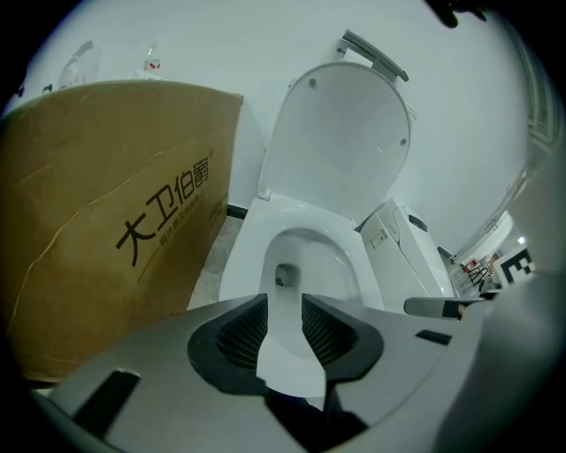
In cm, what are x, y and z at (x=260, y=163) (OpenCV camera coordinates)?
(-11.5, -31.2, 61.0)

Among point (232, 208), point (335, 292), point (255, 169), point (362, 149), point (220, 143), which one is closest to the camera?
point (362, 149)

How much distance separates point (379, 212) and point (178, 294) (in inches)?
39.47

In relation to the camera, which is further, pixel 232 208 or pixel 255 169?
pixel 232 208

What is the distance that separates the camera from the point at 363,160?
29.4 cm

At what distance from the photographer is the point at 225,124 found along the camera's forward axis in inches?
14.42

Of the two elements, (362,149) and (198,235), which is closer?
(362,149)

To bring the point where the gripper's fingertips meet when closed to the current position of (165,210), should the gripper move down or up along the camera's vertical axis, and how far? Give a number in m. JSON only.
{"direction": "up", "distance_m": 0.090}

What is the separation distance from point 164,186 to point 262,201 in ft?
0.736

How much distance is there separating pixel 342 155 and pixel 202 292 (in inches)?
27.48

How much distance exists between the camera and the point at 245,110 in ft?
1.441

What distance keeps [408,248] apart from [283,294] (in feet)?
1.830

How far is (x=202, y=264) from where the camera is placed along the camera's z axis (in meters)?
0.554

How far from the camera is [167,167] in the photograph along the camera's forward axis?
0.658 feet

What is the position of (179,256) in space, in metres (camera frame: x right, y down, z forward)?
(-0.304, 0.084, 0.325)

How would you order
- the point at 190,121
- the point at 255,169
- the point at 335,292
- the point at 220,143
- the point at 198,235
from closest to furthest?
the point at 190,121 → the point at 335,292 → the point at 220,143 → the point at 198,235 → the point at 255,169

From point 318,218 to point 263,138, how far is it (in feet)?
1.462

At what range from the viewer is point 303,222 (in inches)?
13.67

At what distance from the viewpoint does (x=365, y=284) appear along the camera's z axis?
28.6cm

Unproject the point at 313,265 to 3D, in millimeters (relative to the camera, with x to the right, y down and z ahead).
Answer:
(102, 135, 449)

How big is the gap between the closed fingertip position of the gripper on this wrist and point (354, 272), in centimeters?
27.3

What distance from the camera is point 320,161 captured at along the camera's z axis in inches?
12.01

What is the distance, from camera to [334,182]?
339 mm

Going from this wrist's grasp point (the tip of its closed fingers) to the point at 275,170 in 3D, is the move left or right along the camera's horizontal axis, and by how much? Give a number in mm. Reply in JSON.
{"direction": "left", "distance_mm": 30}

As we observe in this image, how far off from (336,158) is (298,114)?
138mm

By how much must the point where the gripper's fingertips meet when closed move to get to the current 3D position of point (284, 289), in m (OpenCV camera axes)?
(-0.007, 0.169, 0.339)

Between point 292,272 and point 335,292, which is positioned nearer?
point 335,292
